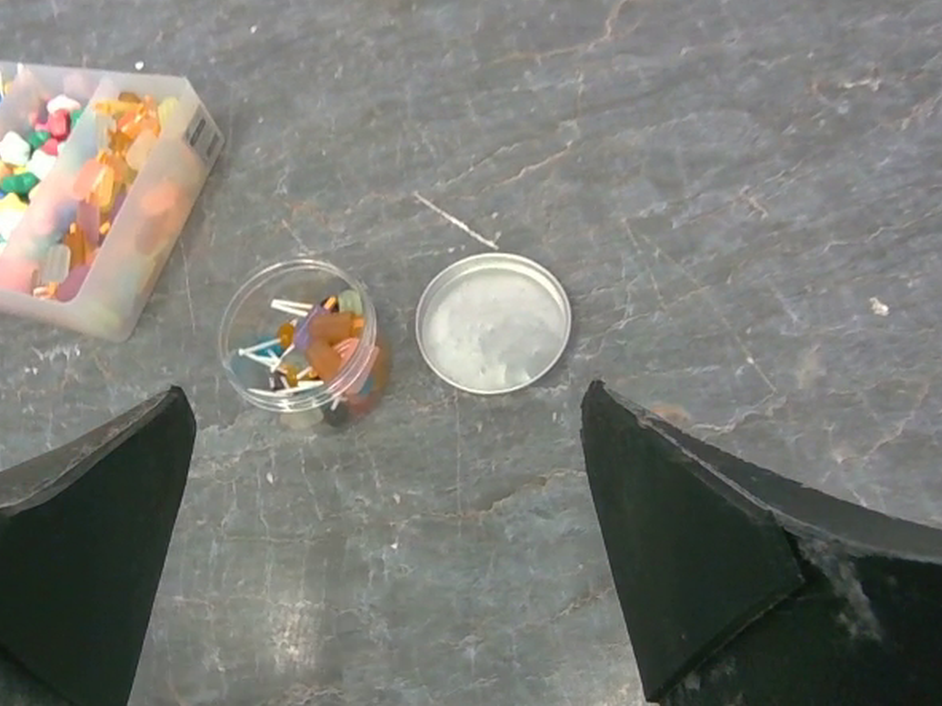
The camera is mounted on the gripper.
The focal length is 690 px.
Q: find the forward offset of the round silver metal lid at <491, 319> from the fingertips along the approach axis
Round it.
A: ~7 inches.
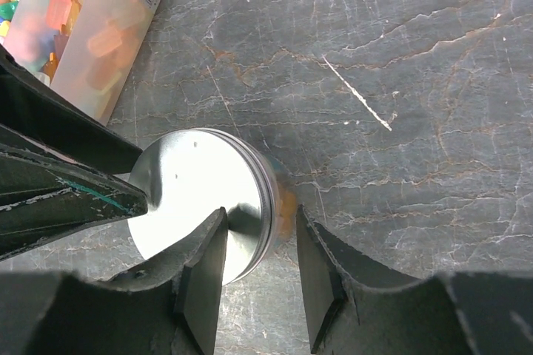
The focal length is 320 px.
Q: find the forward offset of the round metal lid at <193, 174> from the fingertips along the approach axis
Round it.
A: ~1 inch.
